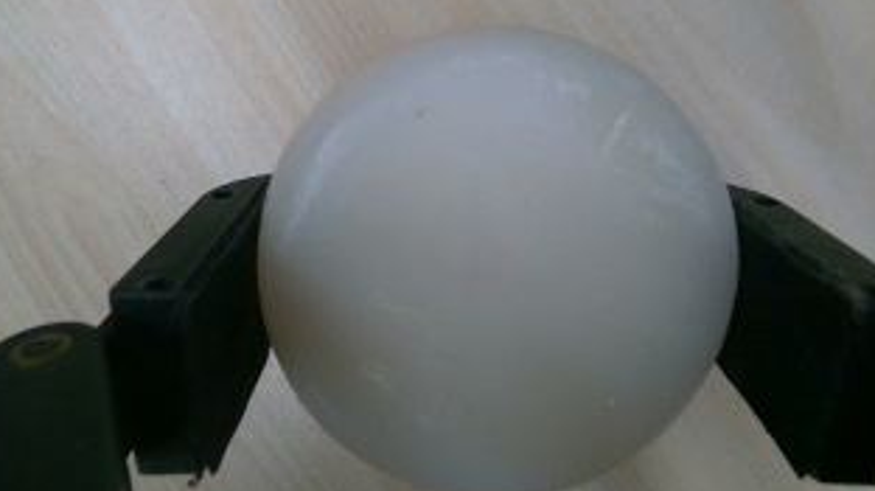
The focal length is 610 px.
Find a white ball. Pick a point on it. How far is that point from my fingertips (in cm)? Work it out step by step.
Where the fingertips would meet: at (470, 203), depth ≈ 11.2 cm
White ball: at (500, 239), depth ≈ 7.4 cm
Ahead = object depth − fingertip depth = 7.4 − 11.2 = -3.8 cm
Right of the fingertips ≈ 0.1 cm
Down from the fingertips ≈ 0.2 cm
Distance = √(ahead² + right² + down²) = √((-3.8)² + 0.1² + 0.2²) = 3.8 cm
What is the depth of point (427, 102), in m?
0.075
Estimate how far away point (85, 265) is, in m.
0.156
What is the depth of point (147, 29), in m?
0.152
